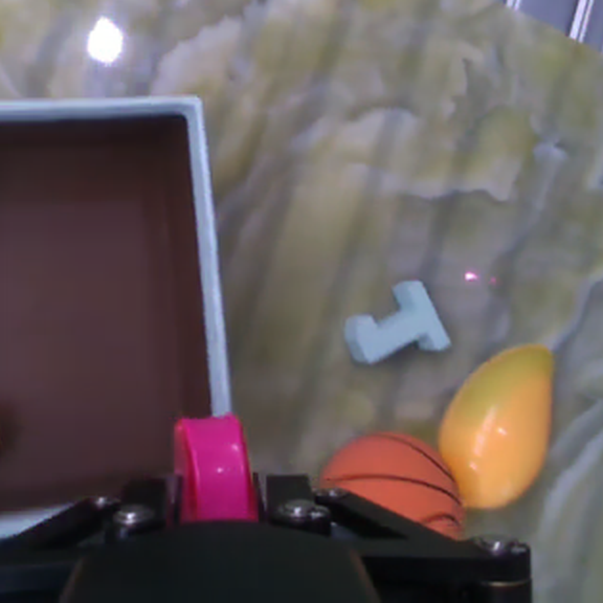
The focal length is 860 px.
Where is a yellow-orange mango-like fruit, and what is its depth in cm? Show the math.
Pixel: (498, 418)
Edges: (489, 507), (500, 352)
Apparent size = sqrt((500 - 489)^2 + (507 - 352)^2) = 155 px
True size: about 6.9 cm
Depth = focal length * true size / apparent size = 860 * 6.9 / 155 = 38.3 cm
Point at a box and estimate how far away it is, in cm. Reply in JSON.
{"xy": [46, 192], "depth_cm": 36.5}
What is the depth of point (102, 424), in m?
0.363
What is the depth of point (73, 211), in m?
0.367
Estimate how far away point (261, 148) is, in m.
0.394
